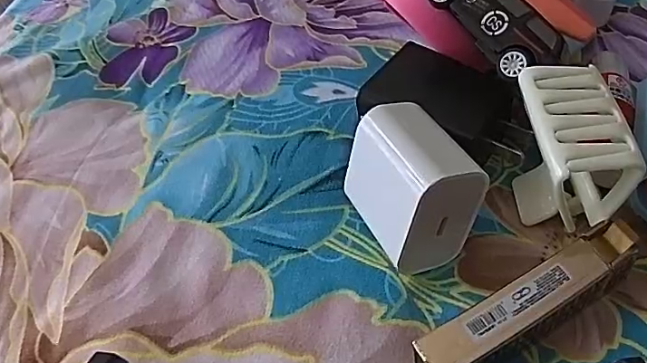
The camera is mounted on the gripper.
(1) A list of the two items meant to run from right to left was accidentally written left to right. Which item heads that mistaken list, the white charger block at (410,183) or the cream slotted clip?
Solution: the white charger block
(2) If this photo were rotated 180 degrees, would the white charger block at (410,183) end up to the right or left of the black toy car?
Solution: right
